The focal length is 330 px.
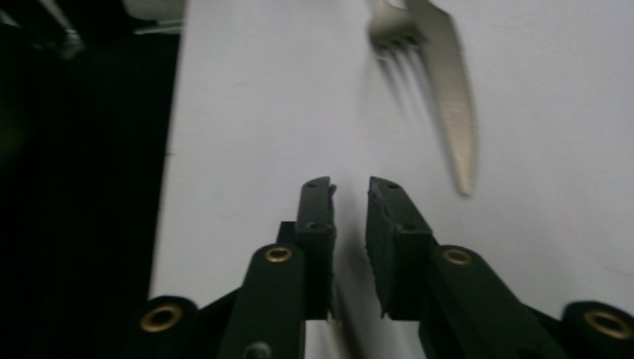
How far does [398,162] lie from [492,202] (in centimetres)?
3.7

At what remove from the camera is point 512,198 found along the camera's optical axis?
12.0 centimetres

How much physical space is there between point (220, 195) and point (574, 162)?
139mm

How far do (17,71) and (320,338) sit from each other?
226mm

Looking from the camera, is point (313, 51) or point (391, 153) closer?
point (391, 153)

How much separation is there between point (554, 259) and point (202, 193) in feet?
0.423

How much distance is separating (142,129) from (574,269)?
0.230 m

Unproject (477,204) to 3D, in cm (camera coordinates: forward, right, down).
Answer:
(12.0, 6.0, 0.9)

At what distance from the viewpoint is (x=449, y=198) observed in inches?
4.79

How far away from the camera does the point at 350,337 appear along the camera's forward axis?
0.093 meters

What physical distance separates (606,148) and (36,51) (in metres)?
0.315

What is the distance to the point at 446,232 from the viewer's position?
11.5 centimetres

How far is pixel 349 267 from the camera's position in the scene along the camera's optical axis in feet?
0.333

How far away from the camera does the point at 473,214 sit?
0.118 meters

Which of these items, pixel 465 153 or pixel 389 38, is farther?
pixel 389 38

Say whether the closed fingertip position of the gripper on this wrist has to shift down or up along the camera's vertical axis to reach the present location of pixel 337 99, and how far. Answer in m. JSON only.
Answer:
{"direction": "up", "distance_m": 0.042}

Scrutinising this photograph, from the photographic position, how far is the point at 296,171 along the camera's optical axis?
12.3 cm

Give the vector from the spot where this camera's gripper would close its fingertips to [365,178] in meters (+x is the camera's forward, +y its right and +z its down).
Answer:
(0.006, 0.009, -0.007)

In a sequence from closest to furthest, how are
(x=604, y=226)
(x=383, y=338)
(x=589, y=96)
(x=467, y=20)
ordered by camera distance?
1. (x=383, y=338)
2. (x=604, y=226)
3. (x=589, y=96)
4. (x=467, y=20)

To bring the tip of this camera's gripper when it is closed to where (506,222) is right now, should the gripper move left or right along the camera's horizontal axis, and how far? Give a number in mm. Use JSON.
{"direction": "right", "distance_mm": 59}

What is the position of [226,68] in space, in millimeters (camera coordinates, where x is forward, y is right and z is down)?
(159, -44, -55)

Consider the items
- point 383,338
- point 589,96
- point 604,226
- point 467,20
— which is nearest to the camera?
point 383,338

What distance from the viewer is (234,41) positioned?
0.167 metres

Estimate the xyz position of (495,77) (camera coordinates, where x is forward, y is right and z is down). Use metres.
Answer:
(0.147, 0.081, -0.047)

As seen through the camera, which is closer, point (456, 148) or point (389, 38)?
point (456, 148)

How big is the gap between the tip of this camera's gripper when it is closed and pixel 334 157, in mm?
20

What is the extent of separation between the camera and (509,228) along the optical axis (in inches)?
4.53
